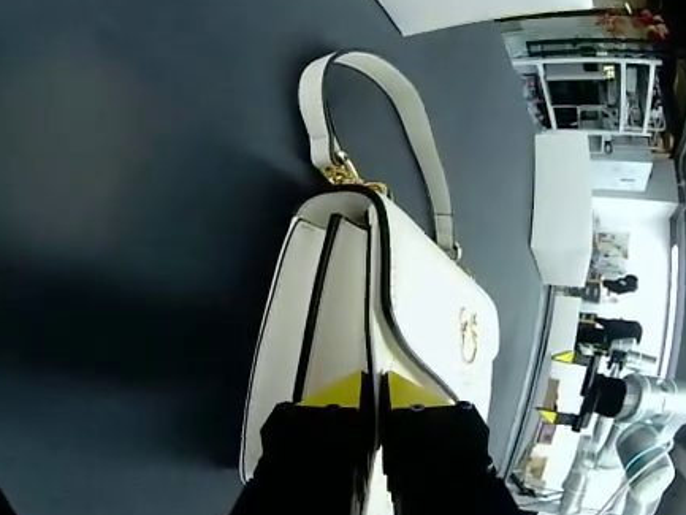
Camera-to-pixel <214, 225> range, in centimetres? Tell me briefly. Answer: Close to 13.0 cm.
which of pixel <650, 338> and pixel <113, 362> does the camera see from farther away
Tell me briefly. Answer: I think pixel <650, 338>.
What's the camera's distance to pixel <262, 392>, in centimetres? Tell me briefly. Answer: Looks like 13.6 cm.
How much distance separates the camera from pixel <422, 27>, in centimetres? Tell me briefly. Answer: About 20.0 cm from the camera.
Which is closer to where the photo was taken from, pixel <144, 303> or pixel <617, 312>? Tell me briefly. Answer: Going with pixel <144, 303>.
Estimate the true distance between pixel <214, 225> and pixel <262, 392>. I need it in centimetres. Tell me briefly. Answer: About 7.3 cm apart.
